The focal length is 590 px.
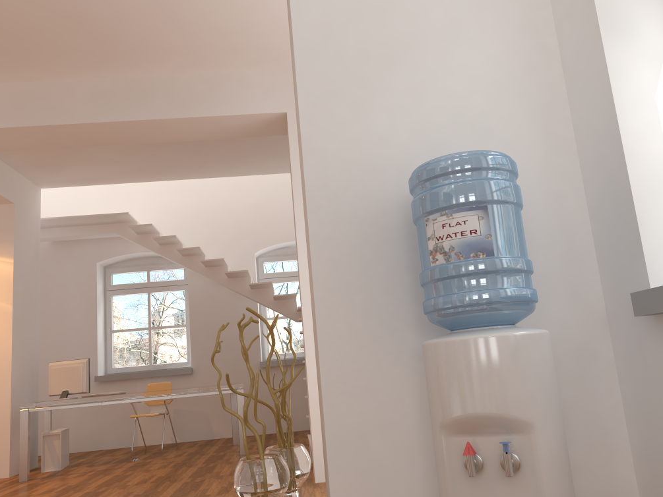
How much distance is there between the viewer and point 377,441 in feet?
6.92

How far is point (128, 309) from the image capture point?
10490 millimetres

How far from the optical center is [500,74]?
2.44 m

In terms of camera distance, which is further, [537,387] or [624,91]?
[624,91]

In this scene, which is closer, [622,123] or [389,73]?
[622,123]

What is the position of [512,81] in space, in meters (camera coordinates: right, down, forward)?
(0.75, -0.70, 2.44)

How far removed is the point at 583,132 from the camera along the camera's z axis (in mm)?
2334

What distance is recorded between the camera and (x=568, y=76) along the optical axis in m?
2.42

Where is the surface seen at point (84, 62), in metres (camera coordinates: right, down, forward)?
(-1.98, -1.49, 4.68)

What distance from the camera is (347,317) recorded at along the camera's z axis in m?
2.19

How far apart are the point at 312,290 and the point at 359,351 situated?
1.04 feet

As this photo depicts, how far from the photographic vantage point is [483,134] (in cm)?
238

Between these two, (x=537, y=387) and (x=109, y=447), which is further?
(x=109, y=447)

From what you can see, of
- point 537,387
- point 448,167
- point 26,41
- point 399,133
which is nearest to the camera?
point 537,387

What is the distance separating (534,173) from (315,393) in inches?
108

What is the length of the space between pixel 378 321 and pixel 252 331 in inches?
255

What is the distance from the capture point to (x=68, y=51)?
451 cm

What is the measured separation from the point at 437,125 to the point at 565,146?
20.9 inches

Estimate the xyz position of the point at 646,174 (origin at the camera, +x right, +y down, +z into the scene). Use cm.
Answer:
(111, -26, 206)

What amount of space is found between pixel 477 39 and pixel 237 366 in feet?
22.1

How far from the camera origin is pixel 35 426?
22.3 ft

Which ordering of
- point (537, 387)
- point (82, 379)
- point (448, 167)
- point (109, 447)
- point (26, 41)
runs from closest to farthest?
point (537, 387)
point (448, 167)
point (26, 41)
point (82, 379)
point (109, 447)

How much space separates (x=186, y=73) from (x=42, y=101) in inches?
47.3
